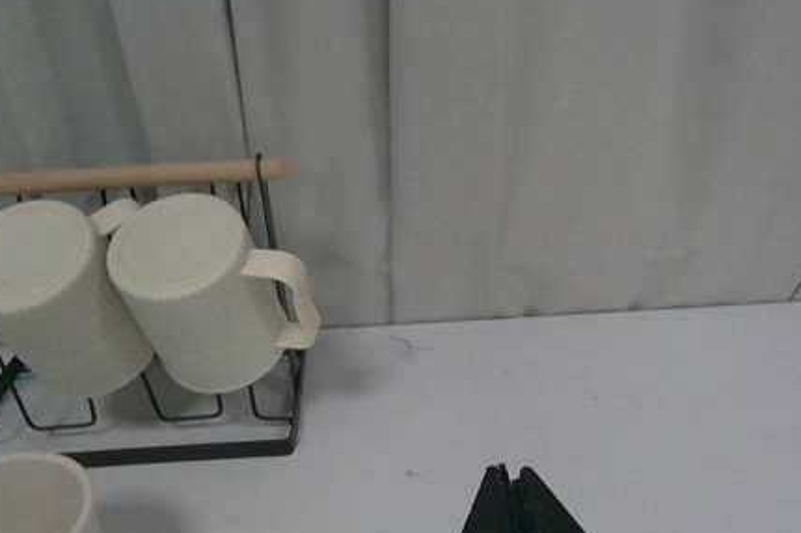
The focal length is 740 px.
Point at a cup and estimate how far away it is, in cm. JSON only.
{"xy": [28, 269], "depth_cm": 37.9}
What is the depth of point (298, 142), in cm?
50.0
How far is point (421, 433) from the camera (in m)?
0.498
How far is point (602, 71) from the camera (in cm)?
49.1
